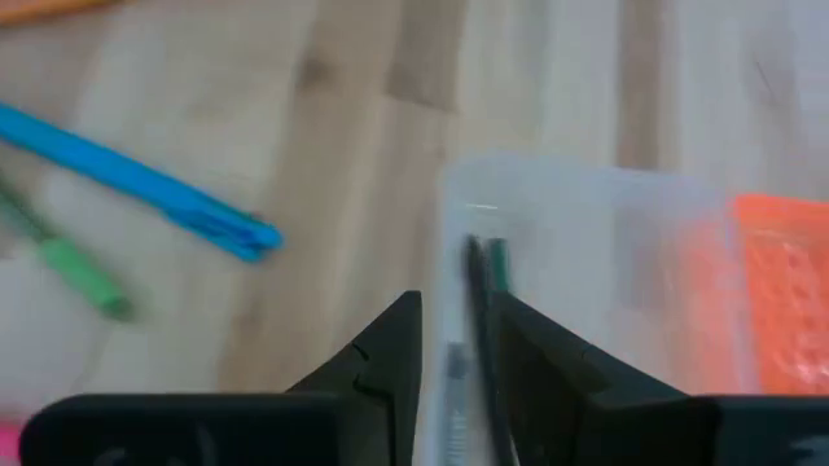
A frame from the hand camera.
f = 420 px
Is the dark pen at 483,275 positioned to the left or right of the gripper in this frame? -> Right
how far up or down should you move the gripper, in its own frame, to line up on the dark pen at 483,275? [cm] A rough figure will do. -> 3 centimetres down
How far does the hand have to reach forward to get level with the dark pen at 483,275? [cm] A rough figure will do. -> 9 centimetres
